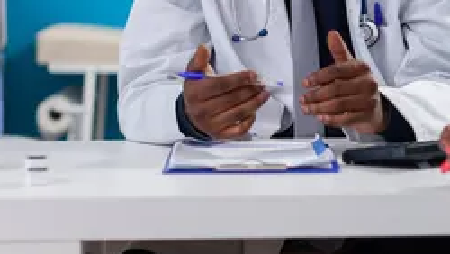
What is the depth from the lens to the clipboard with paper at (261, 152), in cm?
153.0
